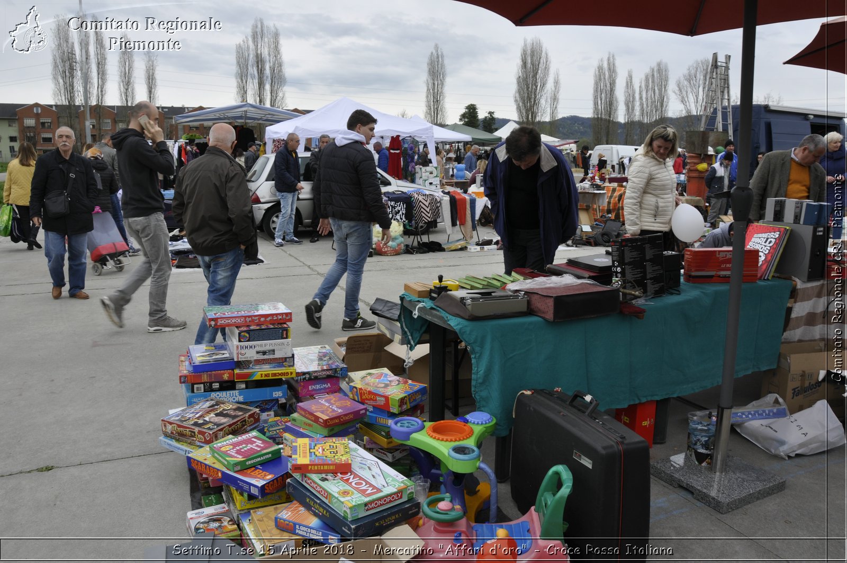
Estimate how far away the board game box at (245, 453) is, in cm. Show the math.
Edge pixels: (215, 458), (272, 442)
Real span ≈ 28.6 cm
Span in pixels = √((272 − 215)² + (458 − 442)²) = 59 px
Focal length ≈ 590 px
Distance = focal length × real span ÷ span in pixels = 590 × 28.6 ÷ 59 = 286.0 cm
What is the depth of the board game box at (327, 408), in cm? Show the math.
Edge pixels: (304, 417), (363, 404)
Real span ≈ 32.5 cm
Span in pixels = √((363 − 304)² + (417 − 404)²) = 60 px
Distance = focal length × real span ÷ span in pixels = 590 × 32.5 ÷ 60 = 319.6 cm
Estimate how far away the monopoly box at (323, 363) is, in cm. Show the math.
Edge pixels: (295, 371), (346, 366)
Real span ≈ 33.6 cm
Span in pixels = √((346 − 295)² + (371 − 366)²) = 51 px
Distance = focal length × real span ÷ span in pixels = 590 × 33.6 ÷ 51 = 388.7 cm
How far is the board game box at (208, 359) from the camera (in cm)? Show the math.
Edge pixels: (188, 360), (232, 356)
Real span ≈ 27.3 cm
Span in pixels = √((232 − 188)² + (360 − 356)²) = 44 px
Distance = focal length × real span ÷ span in pixels = 590 × 27.3 ÷ 44 = 366.1 cm
